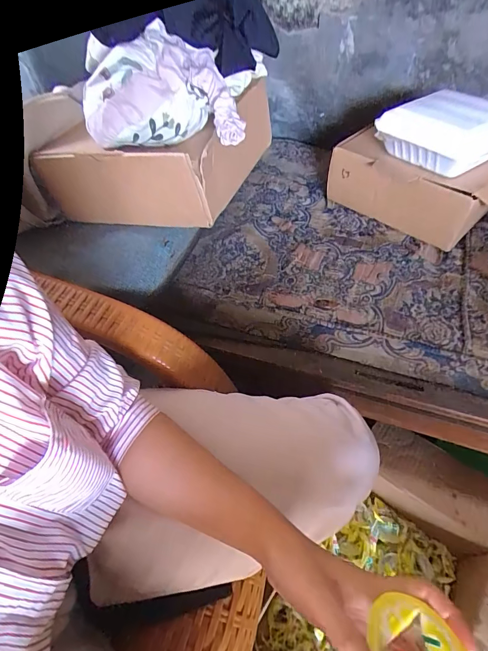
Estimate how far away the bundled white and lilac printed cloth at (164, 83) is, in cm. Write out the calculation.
Endpoints: (86, 69), (266, 70)
Physical size ≈ 21.1 cm
Size in pixels = √((266 - 86)² + (70 - 69)²) = 180 px
Focal length ≈ 360 px
Depth = focal length · physical size / size in pixels = 360 · 21.1 / 180 = 42.2 cm
